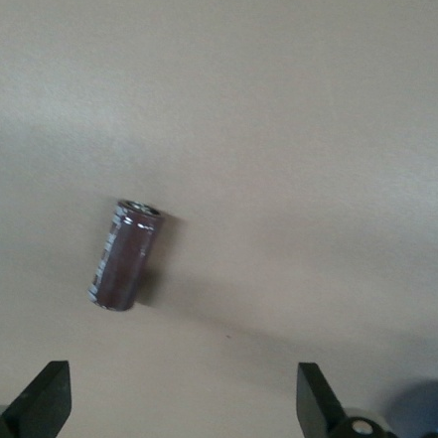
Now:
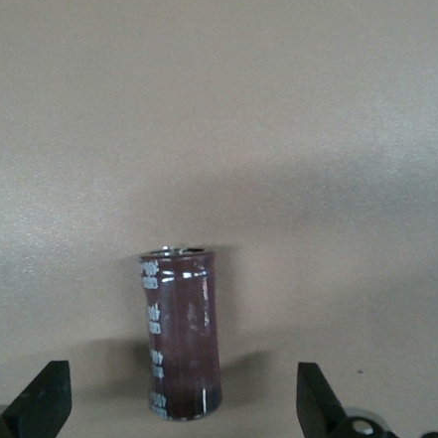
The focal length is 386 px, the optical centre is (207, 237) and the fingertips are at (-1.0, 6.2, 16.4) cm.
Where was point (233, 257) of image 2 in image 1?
[178, 227]
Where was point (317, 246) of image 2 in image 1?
[239, 242]
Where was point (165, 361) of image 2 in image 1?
[105, 269]
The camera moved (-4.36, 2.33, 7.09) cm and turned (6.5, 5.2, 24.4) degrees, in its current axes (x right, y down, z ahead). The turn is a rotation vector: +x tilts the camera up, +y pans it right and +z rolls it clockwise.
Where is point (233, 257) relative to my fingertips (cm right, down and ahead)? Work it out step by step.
In image 1: (178, 227)
Lens distortion: small
Corrected for the turn = (178, 227) rotated by (-6.5, -5.2, -24.4) degrees = (151, 290)
Shift in x = 151 − 233 = -82 px
Pixels from centre = 151 − 207 = -56 px
Depth = (focal length × move right − pixels from centre × move ahead) ÷ shift = (386 × (-4.36) − (-56) × 7.09) ÷ (-82) = (-1682.96 − (-397.04)) ÷ (-82) = -1285.92 ÷ (-82) = 15.7 cm
Right of the camera = (x − centre x) × depth ÷ focal length = (233 − 207) × 15.7 ÷ 386 = 1.1 cm
Down from the camera = (y − centre y) × depth ÷ focal length = (257 − 237) × 15.7 ÷ 386 = 0.8 cm
Offset = (right, down, depth) − fingertips = (1.1, 0.8, 15.7) − (-1.0, 6.2, 16.4) = (2.1, -5.4, -0.7) cm
Would closing now pinch that exact spot? no
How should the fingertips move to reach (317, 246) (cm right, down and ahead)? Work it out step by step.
In image 1: (239, 242)
Lens distortion: small
Corrected for the turn = (239, 242) rotated by (-6.5, -5.2, -24.4) degrees = (213, 278)
Shift in x = 213 − 317 = -104 px
Pixels from centre = 213 − 207 = 6 px
Depth = (focal length × move right − pixels from centre × move ahead) ÷ shift = (386 × (-4.36) − 6 × 7.09) ÷ (-104) = (-1682.96 − 42.54) ÷ (-104) = -1725.5 ÷ (-104) = 16.6 cm
Right of the camera = (x − centre x) × depth ÷ focal length = (317 − 207) × 16.6 ÷ 386 = 4.7 cm
Down from the camera = (y − centre y) × depth ÷ focal length = (246 − 237) × 16.6 ÷ 386 = 0.4 cm
Offset = (right, down, depth) − fingertips = (4.7, 0.4, 16.6) − (-1.0, 6.2, 16.4) = (5.7, -5.8, 0.2) cm
Would closing now pinch that exact spot? no
